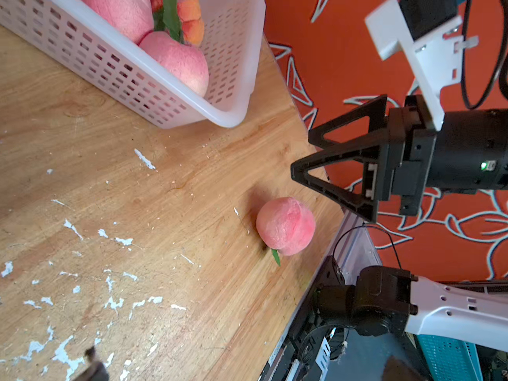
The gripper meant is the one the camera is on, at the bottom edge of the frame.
how should u move the fingers to reach the leaf @ <171, 20> (side, height, depth)
A rough figure will do. Left by 6 cm, then up by 14 cm, then forward by 25 cm.
How far in front of the end effector tip, along its axis, is the peach @ <286, 223>? A rough figure will do. Roughly 25 cm.
The peach @ <286, 223> sits on which side of the fingers, left or right? Right.
